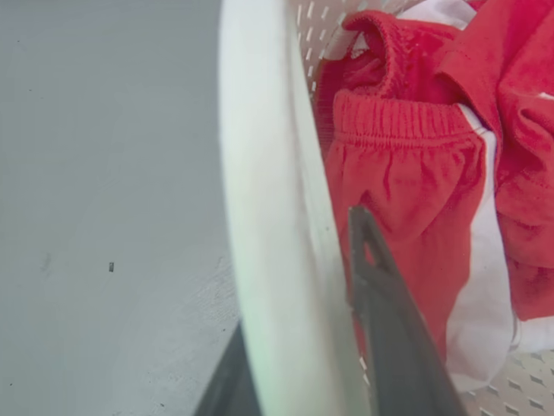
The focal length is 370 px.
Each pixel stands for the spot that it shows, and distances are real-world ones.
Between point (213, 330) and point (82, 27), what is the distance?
406 mm

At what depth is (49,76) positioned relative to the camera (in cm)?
49.7

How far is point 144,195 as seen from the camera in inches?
18.28

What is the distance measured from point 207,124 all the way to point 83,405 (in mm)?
335

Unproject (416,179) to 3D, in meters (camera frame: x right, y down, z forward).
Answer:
(0.054, -0.011, 0.138)

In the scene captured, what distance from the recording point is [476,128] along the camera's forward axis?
0.464ft

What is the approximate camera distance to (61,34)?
50.3 cm

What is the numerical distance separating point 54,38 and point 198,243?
320mm

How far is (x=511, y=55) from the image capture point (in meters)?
0.16

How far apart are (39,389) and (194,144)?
0.31 m

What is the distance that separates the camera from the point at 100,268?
45.6 cm

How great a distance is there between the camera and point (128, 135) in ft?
1.57

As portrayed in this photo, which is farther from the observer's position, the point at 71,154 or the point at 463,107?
the point at 71,154

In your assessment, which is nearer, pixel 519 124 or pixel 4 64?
pixel 519 124

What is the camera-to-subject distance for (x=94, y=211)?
1.530 ft

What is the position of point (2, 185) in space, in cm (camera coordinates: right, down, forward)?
(-31.5, -2.7, 48.3)

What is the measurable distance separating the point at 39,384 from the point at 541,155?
517mm

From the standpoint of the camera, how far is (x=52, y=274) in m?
0.46

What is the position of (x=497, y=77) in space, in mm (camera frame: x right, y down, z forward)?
(102, -61, 158)

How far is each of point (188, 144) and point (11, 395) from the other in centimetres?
32.9
